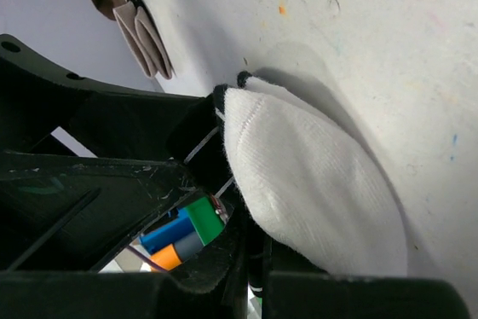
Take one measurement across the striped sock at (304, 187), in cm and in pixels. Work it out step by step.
Physical size ≈ 3.1 cm
Opposite edges: (266, 232), (349, 137)
Size in the image = sqrt((349 - 266)^2 + (232 - 137)^2) = 126 px
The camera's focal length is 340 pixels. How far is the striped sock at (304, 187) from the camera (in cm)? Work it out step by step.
Distance from the camera = focal length * physical size / size in the image = 340 * 3.1 / 126 = 8.4 cm
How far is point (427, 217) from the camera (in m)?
0.07
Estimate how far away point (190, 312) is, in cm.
4.1
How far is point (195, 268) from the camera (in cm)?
7.8
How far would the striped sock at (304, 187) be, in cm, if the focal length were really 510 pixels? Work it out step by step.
Distance from the camera = focal length * physical size / size in the image = 510 * 3.1 / 126 = 12.5 cm
